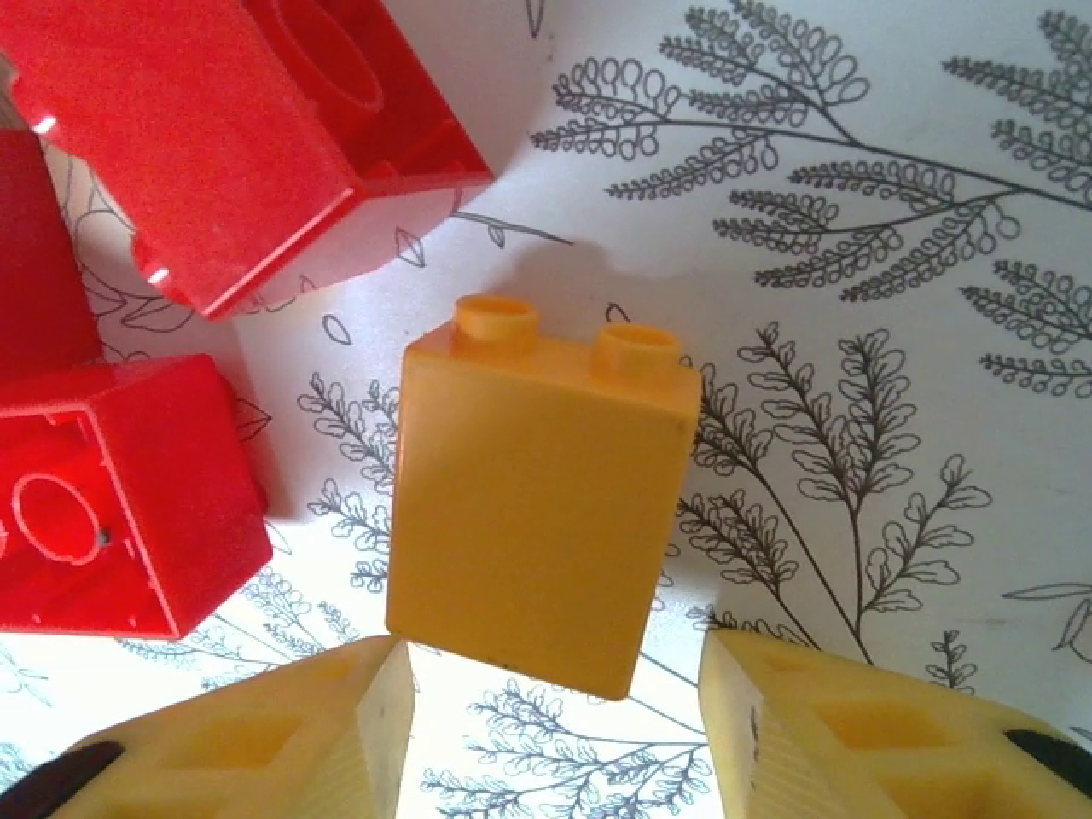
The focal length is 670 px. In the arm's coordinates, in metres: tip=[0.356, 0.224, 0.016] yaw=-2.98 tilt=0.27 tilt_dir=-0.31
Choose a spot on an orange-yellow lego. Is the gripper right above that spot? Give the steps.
Orange-yellow lego: at (540, 504)
Going straight down, the gripper lands at: (565, 644)
Offset right in the picture ~ 0.001 m
Offset up in the picture ~ 0.031 m
Picture right, in the arm's axes = (cos(yaw), sin(yaw)) = (cos(-2.98), sin(-2.98)) = (-0.987, -0.161)
Picture up, in the arm's axes = (-sin(yaw), cos(yaw)) = (0.161, -0.987)
Move = offset right * picture right + offset up * picture up = 0.001 * (-0.987, -0.161) + 0.031 * (0.161, -0.987) = (0.004, -0.031) m
Target = tip + move = (0.356, 0.224) + (0.004, -0.031) = (0.360, 0.193) m
Length of the move = sqrt(0.004**2 + (-0.031)**2) = 0.031 m
Lined up (within 0.02 m)? 0.031 >= 0.02, so no
